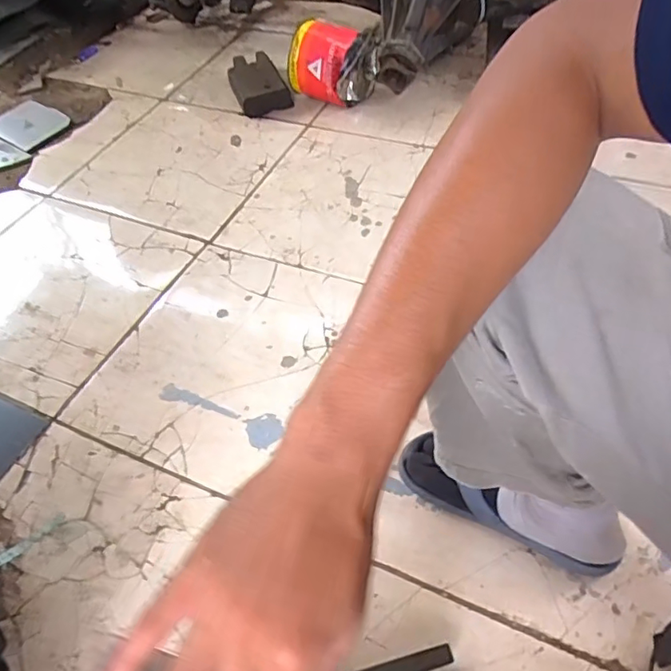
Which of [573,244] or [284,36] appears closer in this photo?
[573,244]

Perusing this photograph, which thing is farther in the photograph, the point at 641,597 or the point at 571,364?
the point at 641,597

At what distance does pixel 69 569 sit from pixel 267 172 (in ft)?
2.617

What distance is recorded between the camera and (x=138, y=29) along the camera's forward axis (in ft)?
5.178

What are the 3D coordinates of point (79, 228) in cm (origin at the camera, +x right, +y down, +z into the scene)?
(-48.4, -20.2, 105.4)

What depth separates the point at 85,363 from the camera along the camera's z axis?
862 mm

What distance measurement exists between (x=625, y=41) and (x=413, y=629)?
1.851ft

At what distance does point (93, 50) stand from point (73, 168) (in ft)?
1.742

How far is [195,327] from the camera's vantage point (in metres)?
0.894

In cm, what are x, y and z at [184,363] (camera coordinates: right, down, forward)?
(-23.1, 4.3, 85.2)

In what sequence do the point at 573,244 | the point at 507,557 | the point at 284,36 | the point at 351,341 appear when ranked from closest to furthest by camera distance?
1. the point at 351,341
2. the point at 573,244
3. the point at 507,557
4. the point at 284,36

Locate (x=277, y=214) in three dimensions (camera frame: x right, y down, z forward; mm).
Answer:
(-111, -231, 1066)

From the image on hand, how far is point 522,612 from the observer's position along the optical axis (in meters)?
0.596

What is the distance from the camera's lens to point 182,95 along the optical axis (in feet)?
4.472

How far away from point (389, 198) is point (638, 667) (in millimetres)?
802

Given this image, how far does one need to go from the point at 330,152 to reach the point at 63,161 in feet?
1.921

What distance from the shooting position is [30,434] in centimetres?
79.3

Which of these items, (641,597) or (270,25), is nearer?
(641,597)

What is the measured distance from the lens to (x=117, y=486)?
2.407 ft

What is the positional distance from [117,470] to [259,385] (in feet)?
0.723

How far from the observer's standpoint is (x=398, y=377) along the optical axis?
10.09 inches

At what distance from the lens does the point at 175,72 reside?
1.422 meters

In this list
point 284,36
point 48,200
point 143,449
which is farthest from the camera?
point 284,36
